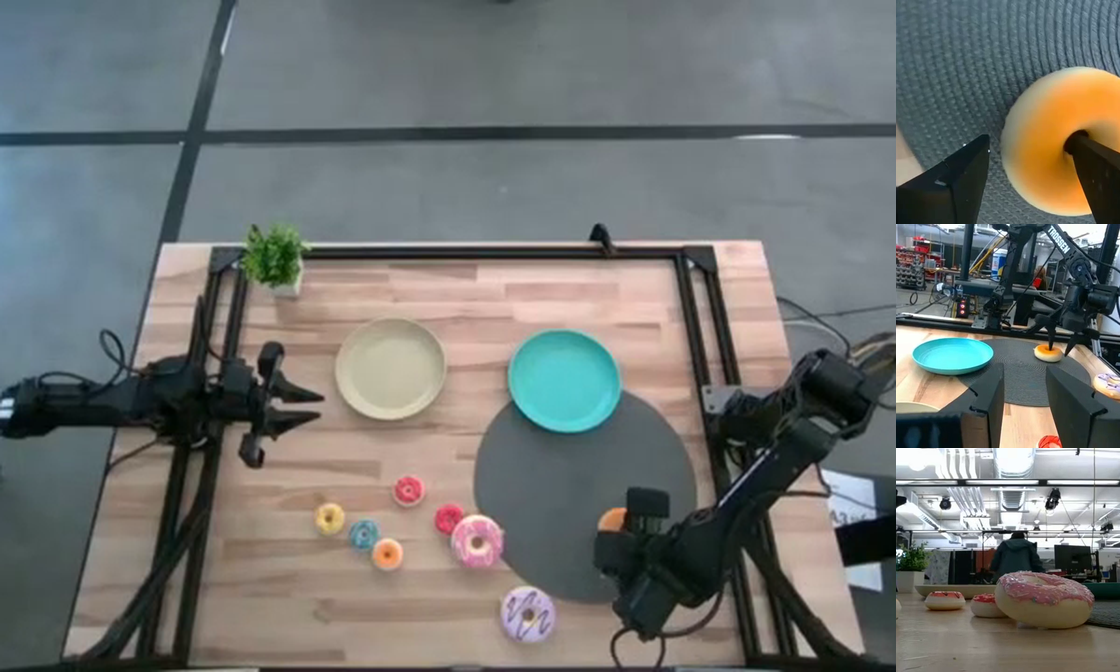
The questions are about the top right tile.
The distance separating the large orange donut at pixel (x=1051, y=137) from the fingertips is 1.5 cm.
